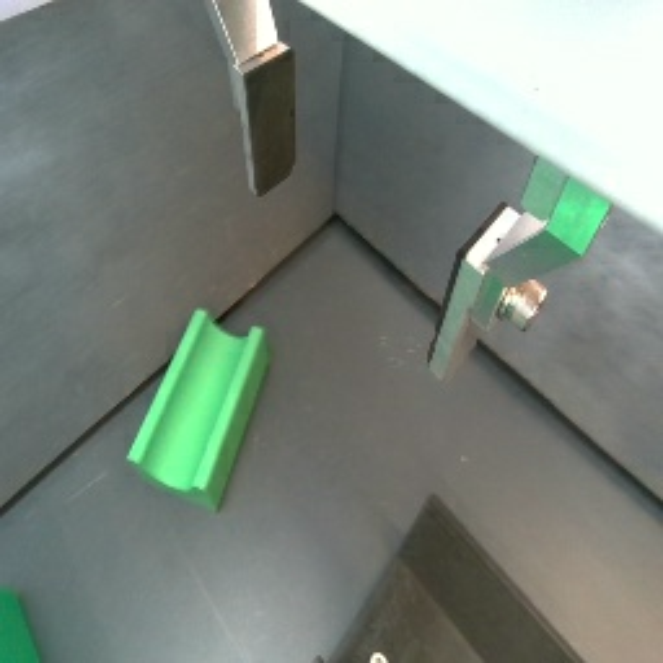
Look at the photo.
Input: At what distance from the camera does the point seen at 200,405 appear (cm)? Answer in a sentence.
Output: The distance between the lens and the point seen at 200,405 is 30.4 cm.
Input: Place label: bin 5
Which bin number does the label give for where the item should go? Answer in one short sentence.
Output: The item should go in bin 5.
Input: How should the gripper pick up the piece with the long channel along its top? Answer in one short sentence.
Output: Close the fingers on its two long outer sides and lift it straight up.
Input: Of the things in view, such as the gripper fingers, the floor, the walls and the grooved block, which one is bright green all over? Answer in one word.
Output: Block
Input: Relative to the camera, is the spot at 379,104 farther off than the spot at 389,467? Yes or no?
Output: Yes
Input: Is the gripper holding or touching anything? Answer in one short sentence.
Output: No, the gripper's fingers are open and not holding anything.
Input: How far into the scene is the spot at 213,211, counting from the camera (cm)? Answer in a sentence.
Output: The estimated depth of the spot at 213,211 from the camera is 34.7 cm.
